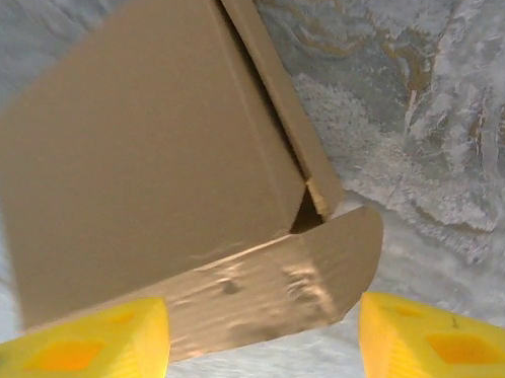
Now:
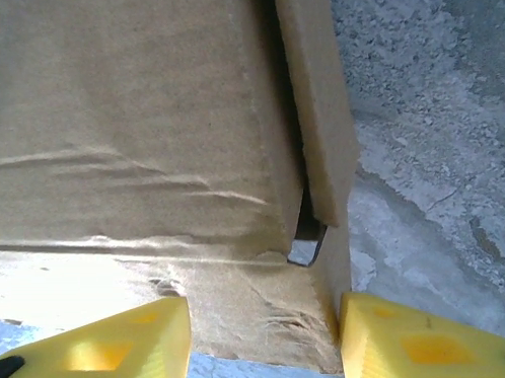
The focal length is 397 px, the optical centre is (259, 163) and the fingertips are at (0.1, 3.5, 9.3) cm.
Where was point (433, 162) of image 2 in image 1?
[378, 174]
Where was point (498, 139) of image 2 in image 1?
[404, 152]
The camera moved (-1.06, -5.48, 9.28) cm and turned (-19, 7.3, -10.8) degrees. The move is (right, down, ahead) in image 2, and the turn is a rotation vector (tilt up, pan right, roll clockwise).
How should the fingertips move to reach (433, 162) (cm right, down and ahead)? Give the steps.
Same point in image 1: (378, 174)
Lens distortion: small
Corrected for the turn = (378, 174) rotated by (19, -7.3, 10.8) degrees = (336, 59)
Parallax in y = 59 - 162 = -103 px
Pixels from centre = 59 - 163 = -104 px
Depth = (focal length × move down - pixels from centre × move ahead) / parallax = (397 × (-5.48) - (-104) × 9.28) / (-103) = (-2175.56 - (-965.12)) / (-103) = -1210.44 / (-103) = 11.8 cm
Right of the camera = (x - centre x) × depth / focal length = (433 - 259) × 11.8 / 397 = 5.2 cm
Down from the camera = (y - centre y) × depth / focal length = (162 - 163) × 11.8 / 397 = 0.0 cm
From the fingertips = (right, down, depth) - fingertips = (5.2, 0.0, 11.8) - (0.1, 3.5, 9.3) = (5.1, -3.5, 2.5) cm
Would the fingertips close on that exact spot? no
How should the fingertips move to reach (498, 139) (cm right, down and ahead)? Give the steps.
Same point in image 1: (404, 152)
Lens distortion: small
Corrected for the turn = (404, 152) rotated by (19, -7.3, 10.8) degrees = (367, 42)
Parallax in x = 367 - 498 = -131 px
Pixels from centre = 367 - 259 = 108 px
Depth = (focal length × move right - pixels from centre × move ahead) / parallax = (397 × (-1.06) - 108 × 9.28) / (-131) = (-420.82 - 1002.24) / (-131) = -1423.06 / (-131) = 10.9 cm
Right of the camera = (x - centre x) × depth / focal length = (498 - 259) × 10.9 / 397 = 6.6 cm
Down from the camera = (y - centre y) × depth / focal length = (139 - 163) × 10.9 / 397 = -0.7 cm
From the fingertips = (right, down, depth) - fingertips = (6.6, -0.7, 10.9) - (0.1, 3.5, 9.3) = (6.5, -4.2, 1.6) cm
Would the fingertips close on that exact spot? no
